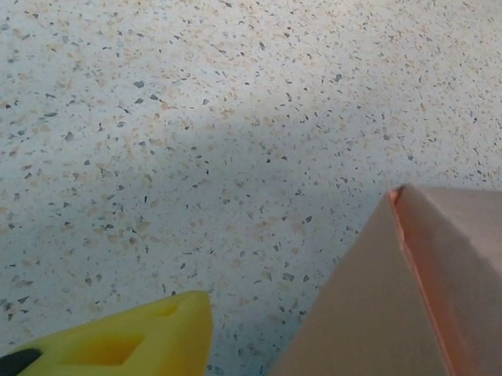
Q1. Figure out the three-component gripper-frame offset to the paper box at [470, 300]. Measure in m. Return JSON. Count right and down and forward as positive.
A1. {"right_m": 0.03, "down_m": -0.03, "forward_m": -0.03}

